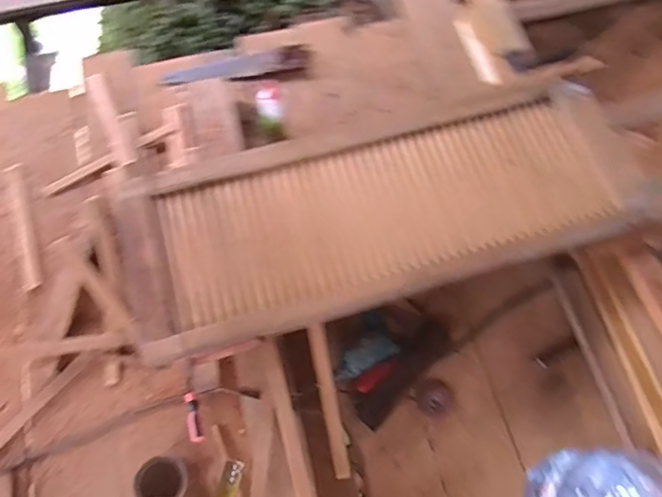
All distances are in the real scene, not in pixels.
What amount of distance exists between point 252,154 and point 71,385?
732 mm

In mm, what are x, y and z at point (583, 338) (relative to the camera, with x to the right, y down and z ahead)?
(661, 234, 1346)

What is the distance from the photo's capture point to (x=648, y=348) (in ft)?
4.05

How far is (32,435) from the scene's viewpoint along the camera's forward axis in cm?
120.5

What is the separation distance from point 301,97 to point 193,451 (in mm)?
1048

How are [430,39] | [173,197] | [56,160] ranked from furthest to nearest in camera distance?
[430,39] → [56,160] → [173,197]

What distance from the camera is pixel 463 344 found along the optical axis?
1.34m

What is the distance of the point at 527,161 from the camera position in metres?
1.41

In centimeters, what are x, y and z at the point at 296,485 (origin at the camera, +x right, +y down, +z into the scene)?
(-7.2, 48.9, 106.4)

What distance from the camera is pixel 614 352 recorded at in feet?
4.20

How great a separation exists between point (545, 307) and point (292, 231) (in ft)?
2.32

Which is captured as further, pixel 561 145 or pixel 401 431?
pixel 561 145

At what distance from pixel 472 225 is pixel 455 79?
20.13 inches

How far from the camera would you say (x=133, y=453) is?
48.58 inches

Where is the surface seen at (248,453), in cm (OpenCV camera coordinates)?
(-19.4, 48.2, 121.1)

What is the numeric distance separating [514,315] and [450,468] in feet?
1.40

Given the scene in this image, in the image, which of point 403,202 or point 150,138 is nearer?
point 403,202

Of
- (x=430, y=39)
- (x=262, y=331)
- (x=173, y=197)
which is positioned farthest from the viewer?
(x=430, y=39)

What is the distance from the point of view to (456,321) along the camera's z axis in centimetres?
135.6

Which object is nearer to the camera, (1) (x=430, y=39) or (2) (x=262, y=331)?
(2) (x=262, y=331)

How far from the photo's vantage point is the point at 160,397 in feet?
4.16

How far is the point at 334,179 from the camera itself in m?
1.37

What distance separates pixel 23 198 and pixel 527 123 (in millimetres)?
1415
